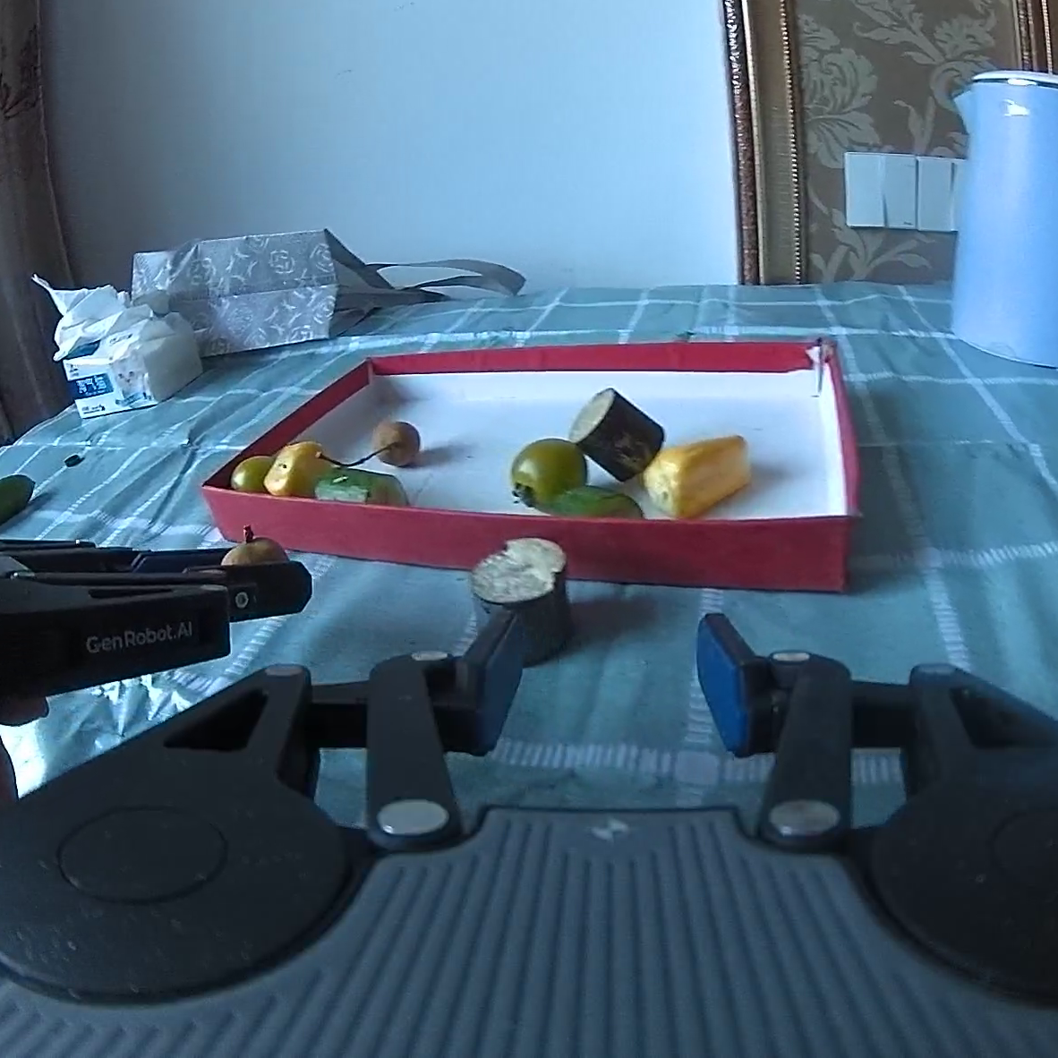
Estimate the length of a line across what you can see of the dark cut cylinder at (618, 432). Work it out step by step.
Actual size: about 3.2 cm
Opposite edges: (595, 462), (638, 408)
Size in pixels = sqrt((638 - 595)^2 + (462 - 408)^2) = 69 px
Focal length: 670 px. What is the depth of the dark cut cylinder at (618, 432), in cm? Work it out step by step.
Depth = focal length * actual size / size in pixels = 670 * 3.2 / 69 = 31.1 cm
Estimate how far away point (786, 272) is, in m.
0.741
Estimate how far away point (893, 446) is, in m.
0.344
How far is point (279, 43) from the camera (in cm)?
75.7
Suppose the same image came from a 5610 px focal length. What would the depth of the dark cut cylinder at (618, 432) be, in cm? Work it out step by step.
Depth = focal length * actual size / size in pixels = 5610 * 3.2 / 69 = 260.2 cm
